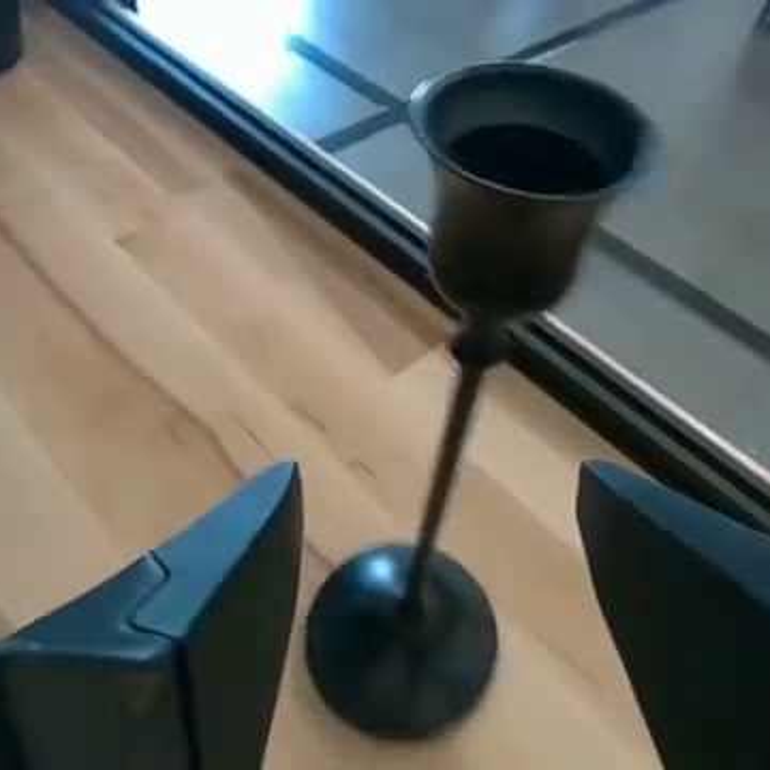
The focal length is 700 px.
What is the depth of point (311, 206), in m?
0.393
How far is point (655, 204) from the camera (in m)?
1.820
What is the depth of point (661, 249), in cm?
171.3
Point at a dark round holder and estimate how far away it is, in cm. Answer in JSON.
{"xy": [401, 653], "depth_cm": 23.4}
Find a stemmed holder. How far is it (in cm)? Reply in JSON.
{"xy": [533, 140], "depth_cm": 9.5}
